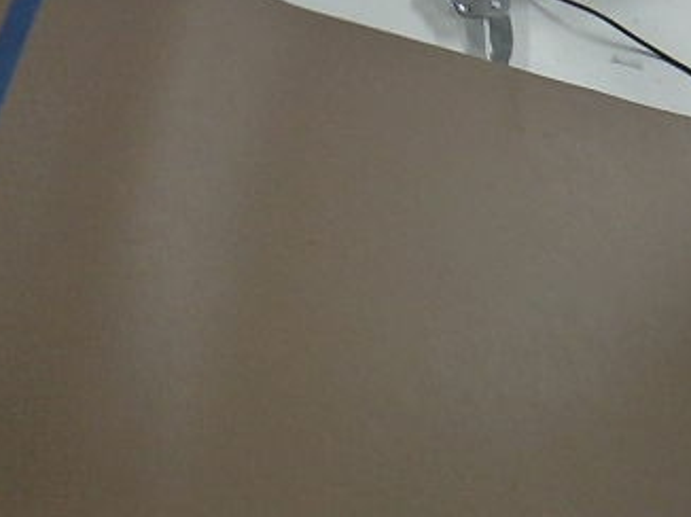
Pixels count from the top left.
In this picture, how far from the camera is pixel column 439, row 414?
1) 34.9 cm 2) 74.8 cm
1)
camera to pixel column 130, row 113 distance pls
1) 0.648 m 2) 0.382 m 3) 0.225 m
2)
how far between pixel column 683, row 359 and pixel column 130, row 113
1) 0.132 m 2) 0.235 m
2)
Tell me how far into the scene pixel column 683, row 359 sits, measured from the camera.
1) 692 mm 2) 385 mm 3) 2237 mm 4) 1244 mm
2)
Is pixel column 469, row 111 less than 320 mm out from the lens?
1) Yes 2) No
2)
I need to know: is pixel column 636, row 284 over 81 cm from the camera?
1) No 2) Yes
1)
